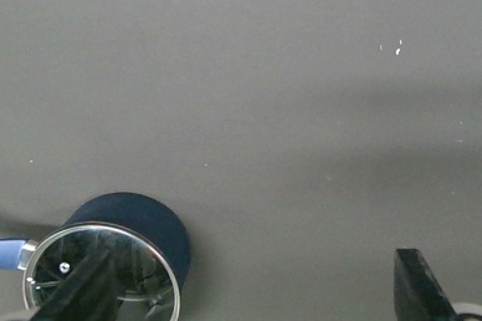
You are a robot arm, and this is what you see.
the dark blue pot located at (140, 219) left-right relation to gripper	left
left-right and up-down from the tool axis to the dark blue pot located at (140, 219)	left 156 millimeters / down 106 millimeters
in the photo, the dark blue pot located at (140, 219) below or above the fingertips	above
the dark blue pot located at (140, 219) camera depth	545 millimeters
